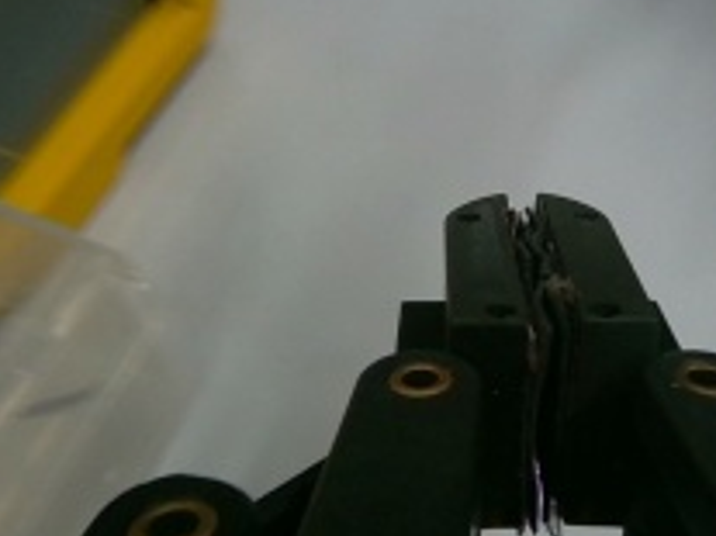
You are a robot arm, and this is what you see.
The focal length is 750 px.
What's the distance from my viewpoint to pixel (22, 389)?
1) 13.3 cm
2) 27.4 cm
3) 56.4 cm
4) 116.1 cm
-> 1) 13.3 cm
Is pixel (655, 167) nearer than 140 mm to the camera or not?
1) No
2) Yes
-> 1) No
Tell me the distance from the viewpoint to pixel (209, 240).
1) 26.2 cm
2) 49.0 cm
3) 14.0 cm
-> 1) 26.2 cm
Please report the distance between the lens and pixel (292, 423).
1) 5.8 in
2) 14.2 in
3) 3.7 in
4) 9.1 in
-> 4) 9.1 in
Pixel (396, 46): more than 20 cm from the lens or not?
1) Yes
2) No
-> 1) Yes
